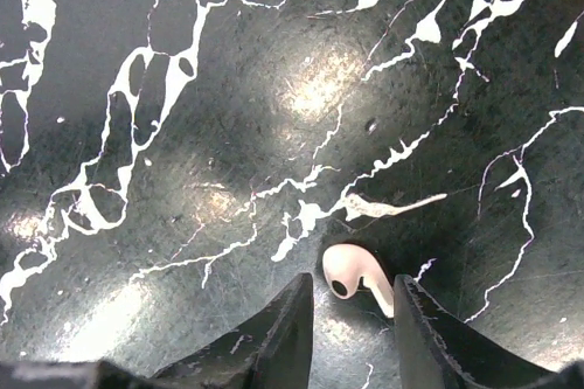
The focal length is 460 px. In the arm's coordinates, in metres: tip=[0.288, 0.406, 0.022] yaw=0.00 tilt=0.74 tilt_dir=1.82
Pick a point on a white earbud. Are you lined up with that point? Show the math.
White earbud: at (346, 262)
Where the gripper would land if lowered vertically: (352, 282)
Error right in the picture ≈ -0.002 m
Error up in the picture ≈ 0.007 m
Picture right, in the arm's axes = (cos(yaw), sin(yaw)) = (cos(0.00), sin(0.00)) = (1.000, 0.000)
Picture up, in the arm's axes = (-sin(yaw), cos(yaw)) = (0.000, 1.000)
Move = error right × picture right + error up × picture up = -0.002 × (1.000, 0.000) + 0.007 × (0.000, 1.000) = (-0.002, 0.007) m
Goal = tip + move = (0.288, 0.406) + (-0.002, 0.007) = (0.286, 0.413) m
Distance to move = √((-0.002)² + 0.007²) = 0.007 m
Lined up (within 0.02 m)? 0.007 < 0.02, so yes
